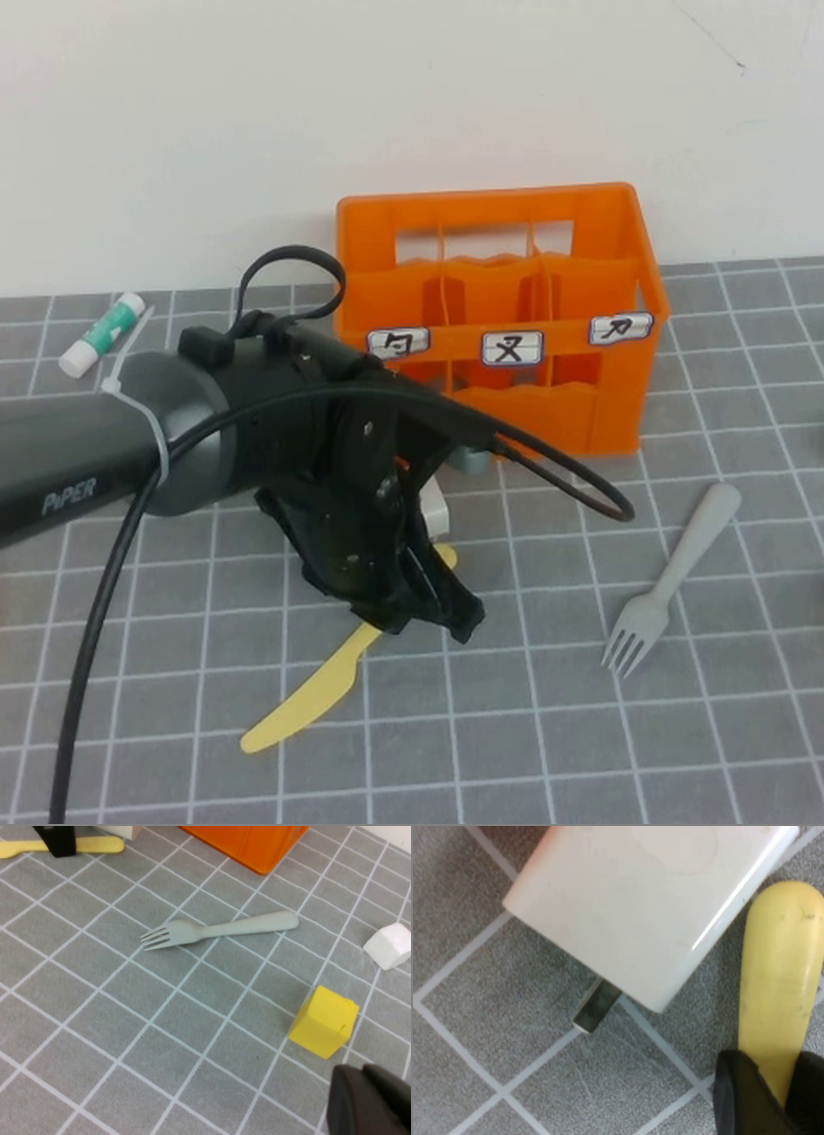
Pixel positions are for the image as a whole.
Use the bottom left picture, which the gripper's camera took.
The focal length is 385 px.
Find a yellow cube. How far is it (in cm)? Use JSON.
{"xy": [322, 1021], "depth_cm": 28.5}
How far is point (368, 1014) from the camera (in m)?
0.344
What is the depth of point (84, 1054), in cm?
27.2
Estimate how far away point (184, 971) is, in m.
0.327
